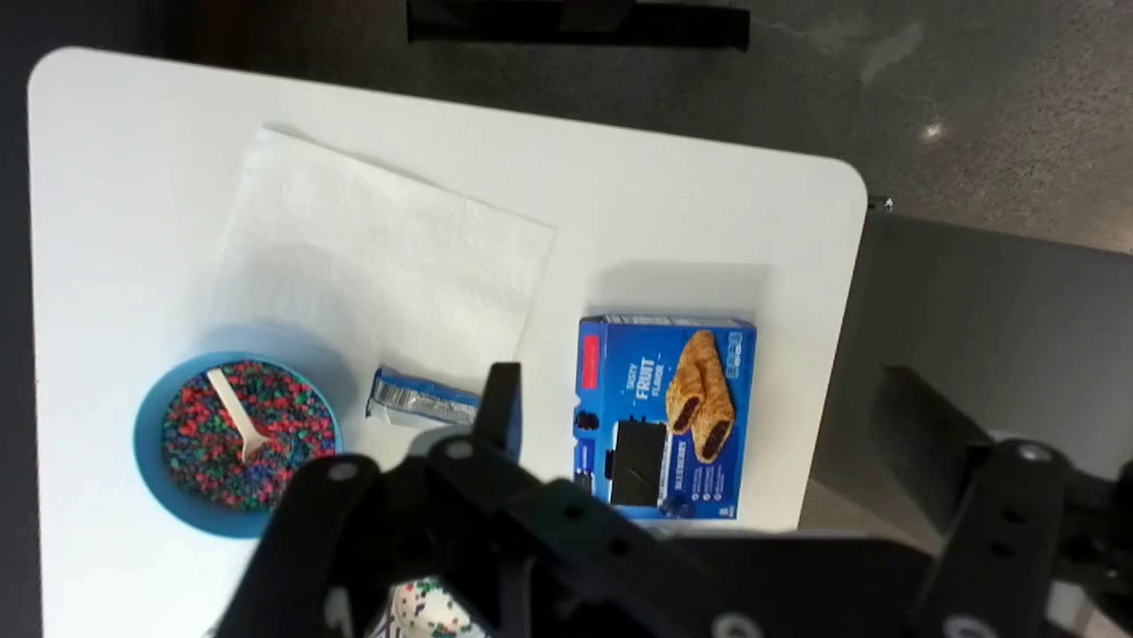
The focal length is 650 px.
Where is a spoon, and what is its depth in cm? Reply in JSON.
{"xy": [253, 439], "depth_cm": 60.0}
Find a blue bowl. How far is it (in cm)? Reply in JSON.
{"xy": [214, 519], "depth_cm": 59.0}
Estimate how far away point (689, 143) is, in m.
0.605
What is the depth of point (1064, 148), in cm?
140.2
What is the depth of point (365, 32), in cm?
124.2
